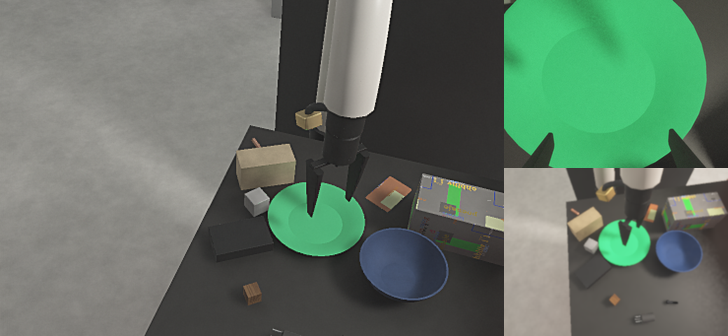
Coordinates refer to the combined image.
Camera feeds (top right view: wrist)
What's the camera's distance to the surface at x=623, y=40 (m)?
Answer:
0.180 meters
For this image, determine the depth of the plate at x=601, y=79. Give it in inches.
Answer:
7.6 inches
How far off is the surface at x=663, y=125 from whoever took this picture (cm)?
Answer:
20.0 centimeters
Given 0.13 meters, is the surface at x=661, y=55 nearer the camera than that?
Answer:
No
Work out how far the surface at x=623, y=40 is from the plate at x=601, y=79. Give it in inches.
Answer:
1.6 inches
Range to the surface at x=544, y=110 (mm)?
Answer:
198 millimeters
